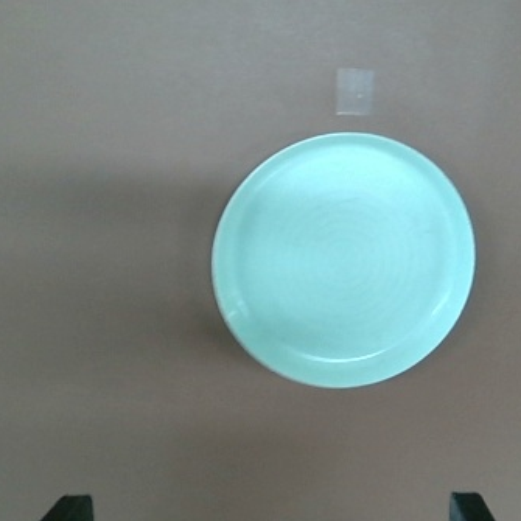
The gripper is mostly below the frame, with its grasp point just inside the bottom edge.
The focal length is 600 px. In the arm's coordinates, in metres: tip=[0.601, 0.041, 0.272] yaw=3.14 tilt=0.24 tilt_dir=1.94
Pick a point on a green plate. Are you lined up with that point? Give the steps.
Green plate: pixel (344, 248)
Where the gripper would land: (259, 249)
Gap right in the picture ≈ 0.061 m
Gap up in the picture ≈ -0.003 m
Picture right, in the arm's axes = (cos(yaw), sin(yaw)) = (cos(3.14), sin(3.14)) = (-1.000, 0.002)
Picture up, in the arm's axes = (-sin(yaw), cos(yaw)) = (-0.002, -1.000)
Move = gap right × picture right + gap up × picture up = 0.061 × (-1.000, 0.002) + (-0.003) × (-0.002, -1.000) = (-0.061, 0.003) m
New position = tip + move = (0.601, 0.041) + (-0.061, 0.003) = (0.540, 0.044) m
Distance to move = √((-0.061)² + 0.003²) = 0.061 m
Lined up (within 0.02 m)? 0.061 ≥ 0.02, so no
